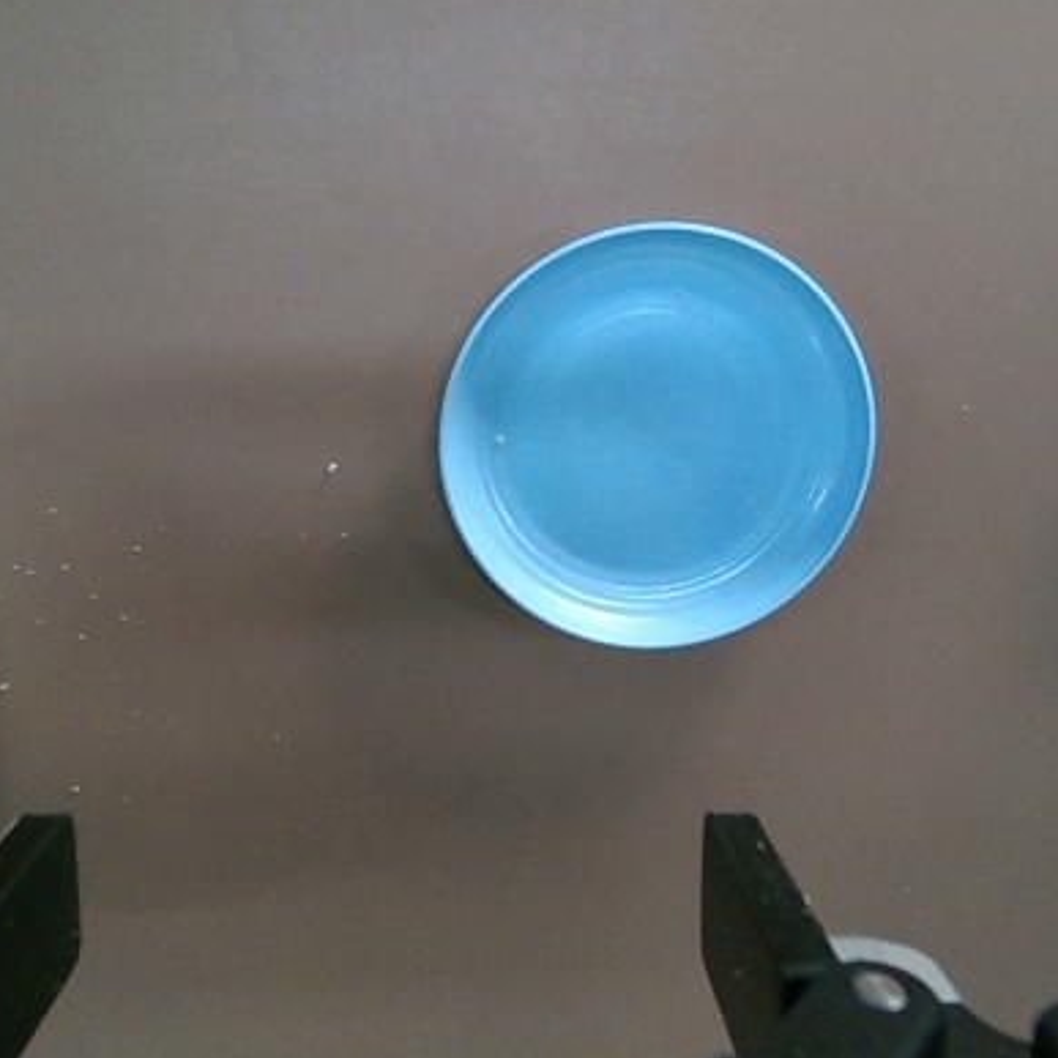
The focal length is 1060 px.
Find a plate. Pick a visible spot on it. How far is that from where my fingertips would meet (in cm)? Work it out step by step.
Where the fingertips would meet: at (393, 835), depth ≈ 16.4 cm
Plate: at (660, 411), depth ≈ 49.7 cm
Forward = object depth - fingertip depth = 49.7 - 16.4 = 33.3 cm
Right of the fingertips ≈ 10.4 cm
Down from the fingertips ≈ -7.3 cm
Straight-line distance = sqrt(forward^2 + right^2 + down^2) = sqrt(33.3^2 + 10.4^2 + (-7.3)^2) = 35.6 cm
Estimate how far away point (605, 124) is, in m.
0.474
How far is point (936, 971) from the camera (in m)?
0.573
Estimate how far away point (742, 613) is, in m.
0.504
